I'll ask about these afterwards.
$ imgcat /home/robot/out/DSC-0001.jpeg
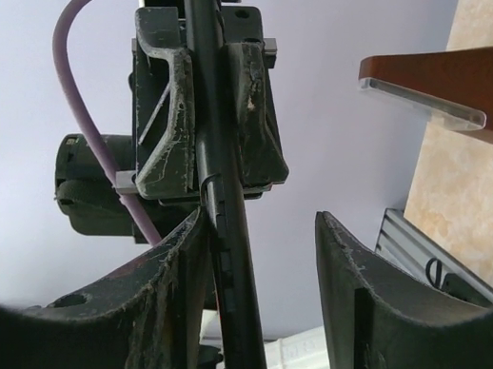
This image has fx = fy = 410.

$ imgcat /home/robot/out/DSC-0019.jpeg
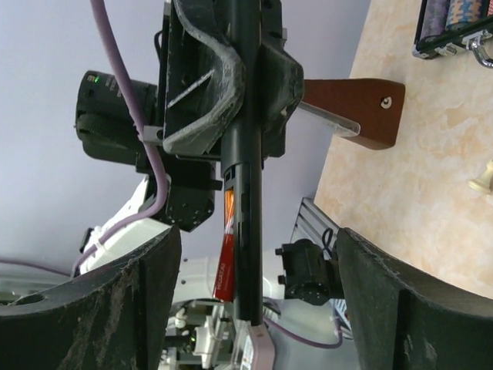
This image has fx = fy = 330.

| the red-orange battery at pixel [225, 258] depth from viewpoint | 132 mm |
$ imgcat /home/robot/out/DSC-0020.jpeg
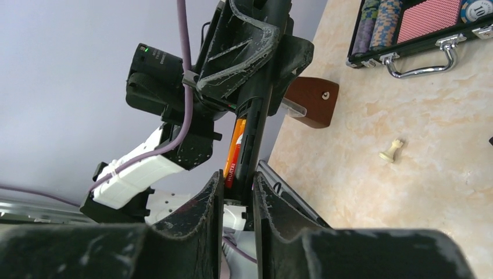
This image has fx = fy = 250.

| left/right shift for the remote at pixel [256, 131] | 10 mm to the right |
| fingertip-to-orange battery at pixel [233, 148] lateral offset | 3 mm to the left |
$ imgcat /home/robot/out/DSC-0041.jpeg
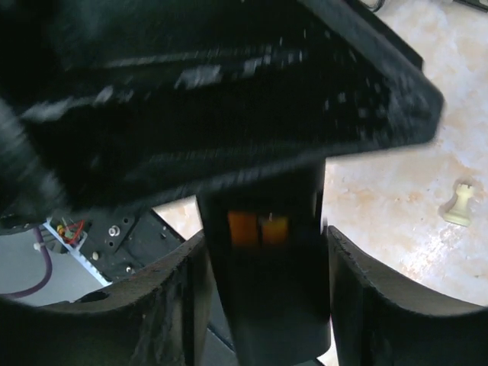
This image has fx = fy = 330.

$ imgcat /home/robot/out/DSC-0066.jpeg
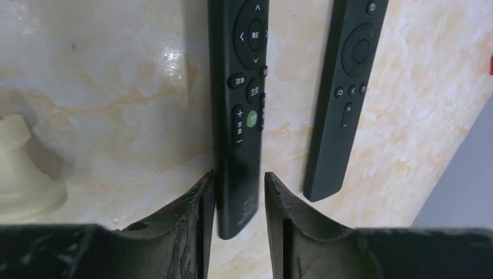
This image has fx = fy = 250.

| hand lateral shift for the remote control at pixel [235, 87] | 1 mm to the left |
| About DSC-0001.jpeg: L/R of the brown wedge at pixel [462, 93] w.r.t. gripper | right |
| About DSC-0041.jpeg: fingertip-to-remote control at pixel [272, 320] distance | 42 mm |
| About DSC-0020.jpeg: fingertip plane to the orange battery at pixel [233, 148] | 13 mm |
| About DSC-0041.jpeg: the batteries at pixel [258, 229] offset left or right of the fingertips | 2 mm to the left |
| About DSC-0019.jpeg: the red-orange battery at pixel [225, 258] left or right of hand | left |
